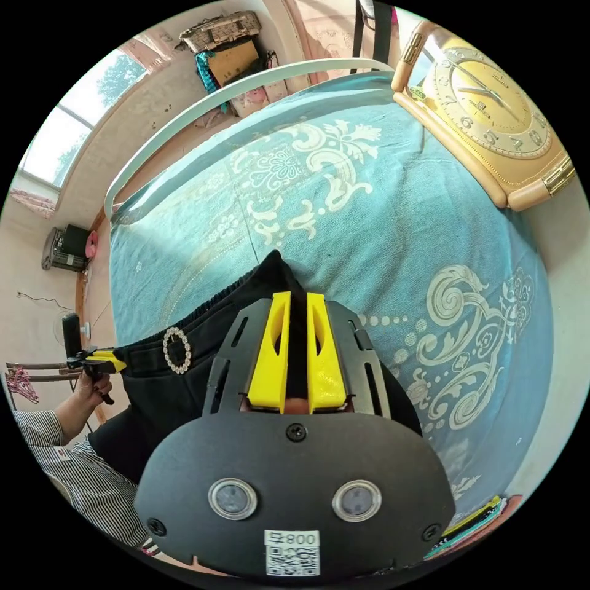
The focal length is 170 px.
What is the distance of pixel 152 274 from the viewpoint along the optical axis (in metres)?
0.284

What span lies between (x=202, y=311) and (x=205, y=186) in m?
0.258

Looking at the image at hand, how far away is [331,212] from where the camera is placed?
22.5cm

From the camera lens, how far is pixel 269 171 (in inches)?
9.92

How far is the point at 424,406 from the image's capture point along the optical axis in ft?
0.579

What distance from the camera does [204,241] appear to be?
0.262m

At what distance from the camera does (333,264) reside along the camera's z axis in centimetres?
22.0

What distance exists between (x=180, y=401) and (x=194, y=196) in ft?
1.281

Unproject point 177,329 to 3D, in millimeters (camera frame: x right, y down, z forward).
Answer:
(-198, 48, 241)

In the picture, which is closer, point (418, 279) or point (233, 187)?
point (418, 279)

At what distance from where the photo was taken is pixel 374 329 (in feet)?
0.666

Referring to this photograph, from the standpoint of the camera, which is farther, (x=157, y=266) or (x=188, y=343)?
(x=157, y=266)

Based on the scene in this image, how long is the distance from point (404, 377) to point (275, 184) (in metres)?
0.348

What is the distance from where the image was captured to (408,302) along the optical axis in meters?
0.196

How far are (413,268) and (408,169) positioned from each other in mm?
180

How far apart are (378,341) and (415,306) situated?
0.066m

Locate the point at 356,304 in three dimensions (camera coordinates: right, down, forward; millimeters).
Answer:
(75, 5, 210)

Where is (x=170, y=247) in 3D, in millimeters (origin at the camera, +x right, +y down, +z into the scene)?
(-253, -104, 280)

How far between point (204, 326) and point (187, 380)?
3.90 inches

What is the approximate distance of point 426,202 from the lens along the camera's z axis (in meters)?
0.195

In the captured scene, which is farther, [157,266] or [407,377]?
[157,266]
